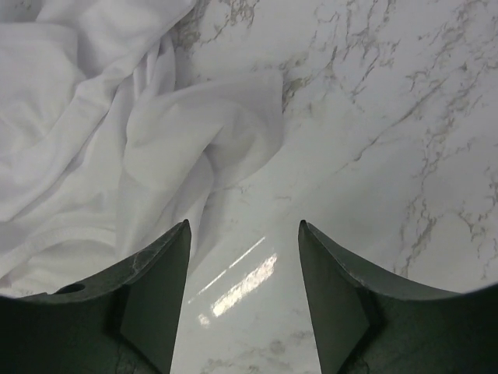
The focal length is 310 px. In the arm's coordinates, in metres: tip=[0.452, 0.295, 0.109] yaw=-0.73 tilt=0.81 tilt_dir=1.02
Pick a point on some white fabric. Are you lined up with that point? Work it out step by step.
White fabric: at (113, 157)
Going straight down, the gripper lands at: (267, 204)
Offset right in the picture ≈ -0.132 m
Offset up in the picture ≈ 0.039 m
Picture right, in the arm's axes = (cos(yaw), sin(yaw)) = (cos(-0.73), sin(-0.73)) = (0.745, -0.667)
Picture up, in the arm's axes = (-sin(yaw), cos(yaw)) = (0.667, 0.745)
Move = offset right × picture right + offset up × picture up = -0.132 × (0.745, -0.667) + 0.039 × (0.667, 0.745) = (-0.072, 0.117) m
Target = tip + move = (0.452, 0.295) + (-0.072, 0.117) = (0.380, 0.412) m
Length of the move = √((-0.072)² + 0.117²) = 0.137 m
Lined up (within 0.02 m)? 0.137 ≥ 0.02, so no
